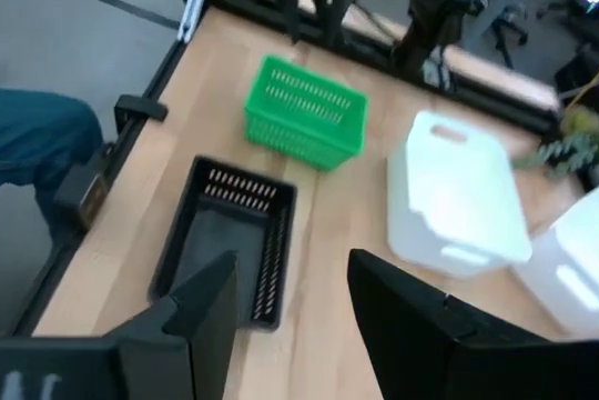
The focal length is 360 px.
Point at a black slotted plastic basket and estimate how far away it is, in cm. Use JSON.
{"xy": [233, 216], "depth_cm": 40.2}
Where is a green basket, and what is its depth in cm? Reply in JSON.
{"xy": [305, 111], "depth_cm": 51.4}
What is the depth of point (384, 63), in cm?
61.2
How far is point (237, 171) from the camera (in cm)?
37.4
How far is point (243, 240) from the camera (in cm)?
39.0
